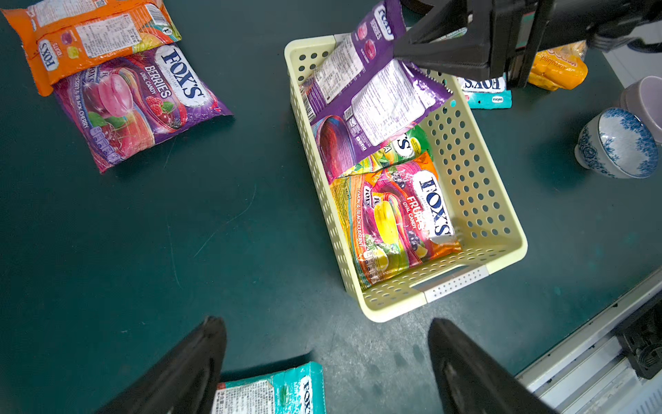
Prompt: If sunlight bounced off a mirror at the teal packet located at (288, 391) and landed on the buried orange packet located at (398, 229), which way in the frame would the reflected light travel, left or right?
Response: right

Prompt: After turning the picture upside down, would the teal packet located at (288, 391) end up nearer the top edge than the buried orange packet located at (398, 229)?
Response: yes

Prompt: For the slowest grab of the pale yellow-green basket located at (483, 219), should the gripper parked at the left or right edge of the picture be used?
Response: left

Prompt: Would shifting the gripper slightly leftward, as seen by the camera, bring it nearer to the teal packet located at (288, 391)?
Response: yes

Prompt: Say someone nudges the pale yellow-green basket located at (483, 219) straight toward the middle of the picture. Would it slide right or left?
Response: left

